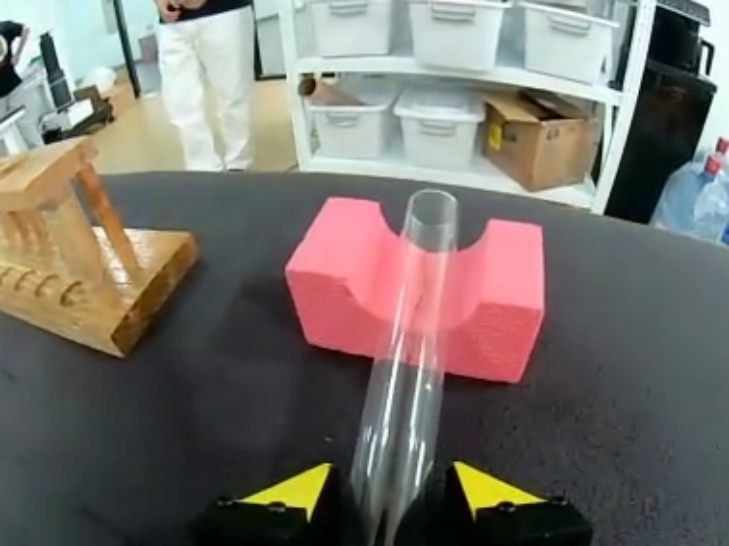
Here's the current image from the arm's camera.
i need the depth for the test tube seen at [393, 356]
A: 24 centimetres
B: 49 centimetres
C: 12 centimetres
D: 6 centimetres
C: 12 centimetres
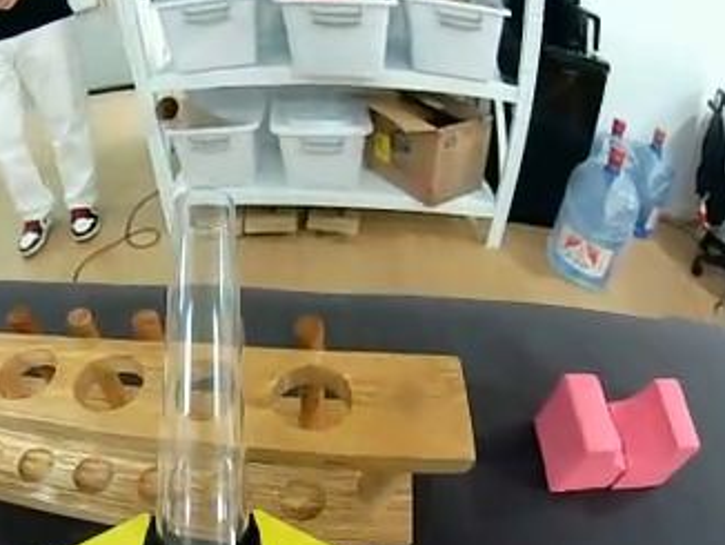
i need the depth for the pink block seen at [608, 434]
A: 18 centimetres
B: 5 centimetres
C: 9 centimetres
A: 18 centimetres
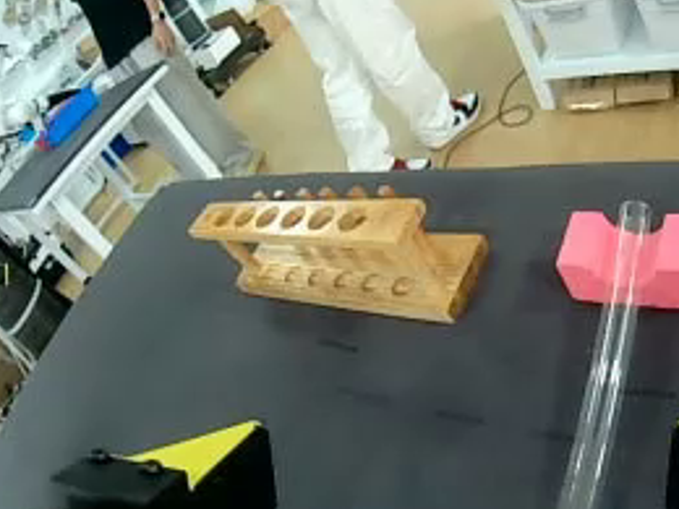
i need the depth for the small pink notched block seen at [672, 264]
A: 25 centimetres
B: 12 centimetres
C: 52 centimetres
A: 25 centimetres
